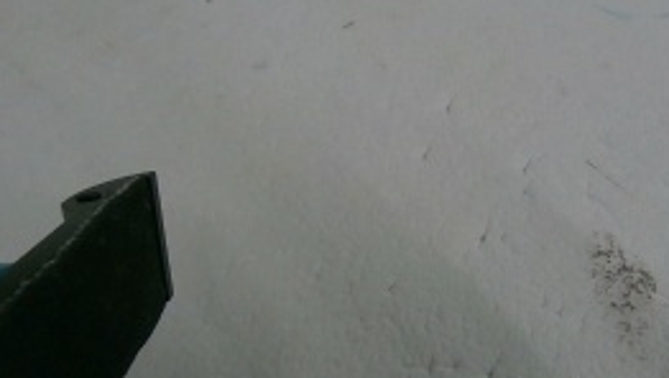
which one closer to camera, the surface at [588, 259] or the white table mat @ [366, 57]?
the surface at [588, 259]
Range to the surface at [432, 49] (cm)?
17.3 centimeters
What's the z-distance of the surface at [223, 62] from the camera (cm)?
16.2 centimeters
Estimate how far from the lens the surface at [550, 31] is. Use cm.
18.3 centimeters
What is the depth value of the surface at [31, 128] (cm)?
14.5 centimeters
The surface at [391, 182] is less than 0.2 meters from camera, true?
yes
